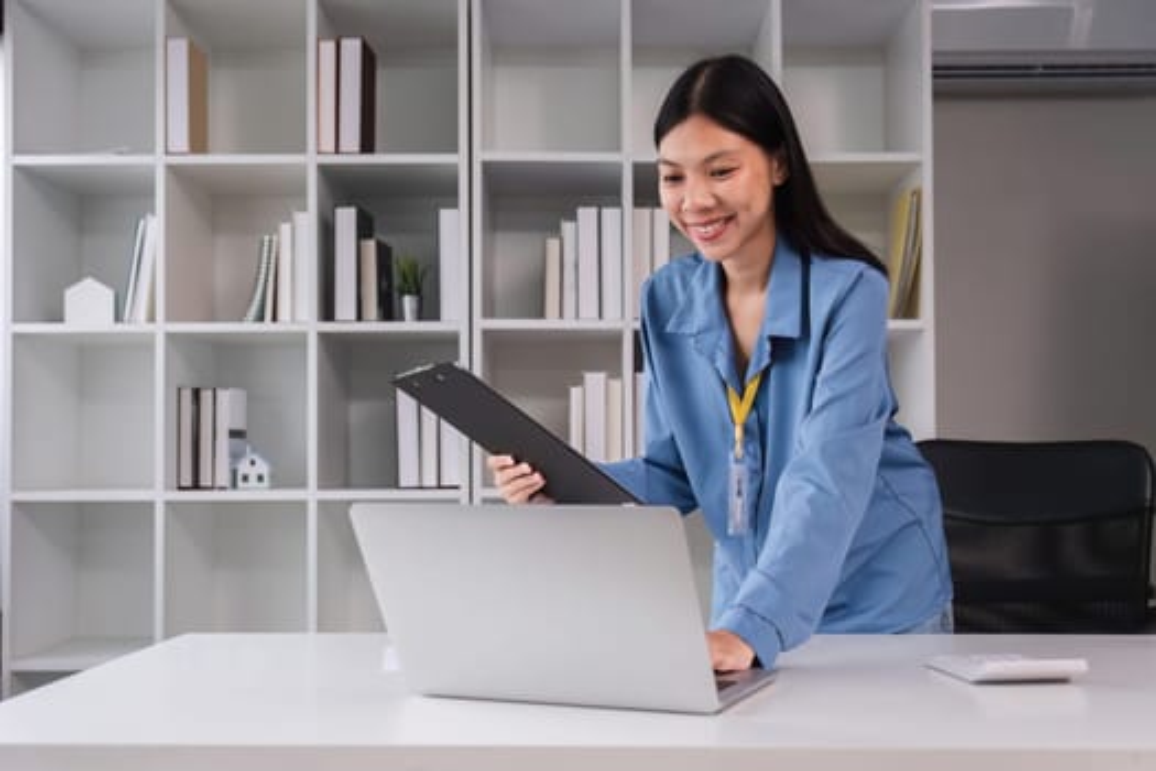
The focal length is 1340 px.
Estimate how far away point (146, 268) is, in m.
3.021
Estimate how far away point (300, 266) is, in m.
3.002
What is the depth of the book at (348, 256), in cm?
300.2
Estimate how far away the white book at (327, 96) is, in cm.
298.6
